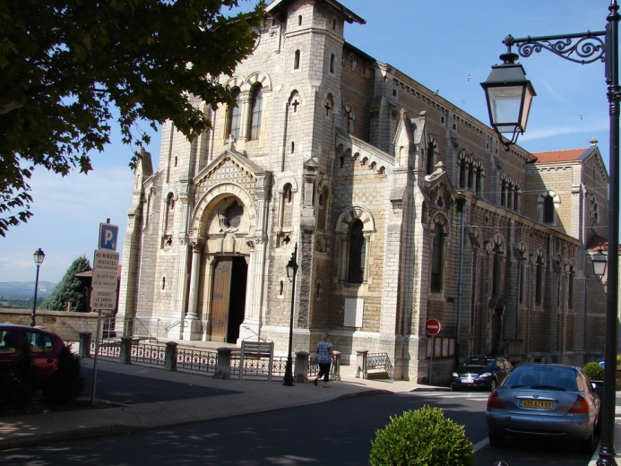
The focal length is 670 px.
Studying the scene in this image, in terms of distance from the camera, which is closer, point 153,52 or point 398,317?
point 153,52

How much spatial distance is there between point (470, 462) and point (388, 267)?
19.0m

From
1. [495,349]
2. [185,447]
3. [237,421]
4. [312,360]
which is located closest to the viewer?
[185,447]

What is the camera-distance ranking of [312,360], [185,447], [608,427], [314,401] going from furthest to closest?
[312,360] > [314,401] > [185,447] > [608,427]

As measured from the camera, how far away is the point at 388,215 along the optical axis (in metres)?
26.3

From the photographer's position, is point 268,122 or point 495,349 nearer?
point 268,122

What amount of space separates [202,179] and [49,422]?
63.1ft

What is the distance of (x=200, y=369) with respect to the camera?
2154 centimetres

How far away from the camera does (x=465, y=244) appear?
99.6 feet

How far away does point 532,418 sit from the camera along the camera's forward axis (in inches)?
430

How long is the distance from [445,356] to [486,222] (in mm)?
7916

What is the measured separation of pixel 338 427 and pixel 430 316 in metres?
15.5

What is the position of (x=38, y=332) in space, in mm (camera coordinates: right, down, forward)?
(-5743, 2094, 14265)

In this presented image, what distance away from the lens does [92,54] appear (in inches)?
417

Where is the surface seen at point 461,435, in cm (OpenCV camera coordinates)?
(153, 205, 677)

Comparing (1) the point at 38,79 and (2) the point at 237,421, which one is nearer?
(1) the point at 38,79

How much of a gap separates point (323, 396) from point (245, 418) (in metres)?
4.43

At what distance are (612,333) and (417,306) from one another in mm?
18037

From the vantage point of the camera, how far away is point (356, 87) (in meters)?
30.1

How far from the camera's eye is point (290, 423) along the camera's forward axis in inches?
526

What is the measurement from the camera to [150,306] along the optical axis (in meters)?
30.9

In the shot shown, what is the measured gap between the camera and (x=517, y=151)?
47.1 metres

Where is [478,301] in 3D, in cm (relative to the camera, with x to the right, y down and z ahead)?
(805, 328, 3210)
